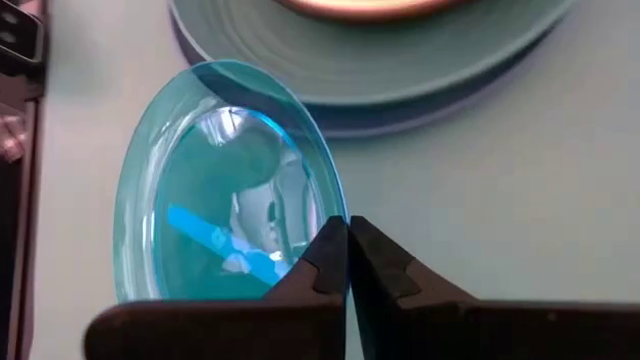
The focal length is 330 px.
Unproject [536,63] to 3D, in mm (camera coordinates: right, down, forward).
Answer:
(119, -64, 180)

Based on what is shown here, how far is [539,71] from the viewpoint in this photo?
17.9cm

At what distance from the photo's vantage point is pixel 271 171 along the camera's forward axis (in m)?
0.127

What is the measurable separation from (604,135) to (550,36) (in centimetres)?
6.2

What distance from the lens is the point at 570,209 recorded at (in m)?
0.153

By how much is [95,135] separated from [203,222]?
0.163m

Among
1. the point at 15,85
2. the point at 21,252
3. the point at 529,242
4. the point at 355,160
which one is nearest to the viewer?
the point at 529,242

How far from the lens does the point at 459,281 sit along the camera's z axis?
155 mm

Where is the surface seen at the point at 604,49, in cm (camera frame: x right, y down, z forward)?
(15.1, -6.9, 17.4)

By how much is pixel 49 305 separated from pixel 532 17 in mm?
319

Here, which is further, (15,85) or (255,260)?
(15,85)

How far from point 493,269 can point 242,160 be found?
12.4 centimetres

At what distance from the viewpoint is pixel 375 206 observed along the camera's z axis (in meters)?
0.176

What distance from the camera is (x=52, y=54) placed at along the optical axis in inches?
10.83

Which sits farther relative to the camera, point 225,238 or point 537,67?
point 537,67

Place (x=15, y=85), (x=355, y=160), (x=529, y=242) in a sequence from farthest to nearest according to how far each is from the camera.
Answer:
1. (x=15, y=85)
2. (x=355, y=160)
3. (x=529, y=242)

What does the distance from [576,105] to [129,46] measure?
0.305 m

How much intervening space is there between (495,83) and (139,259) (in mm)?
199

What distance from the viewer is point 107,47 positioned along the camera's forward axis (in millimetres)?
266

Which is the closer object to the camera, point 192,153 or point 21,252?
point 192,153

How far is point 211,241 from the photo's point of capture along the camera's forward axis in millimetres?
134

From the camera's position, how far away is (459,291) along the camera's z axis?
0.205ft

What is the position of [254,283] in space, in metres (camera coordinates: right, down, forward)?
(-0.025, 0.040, 0.127)
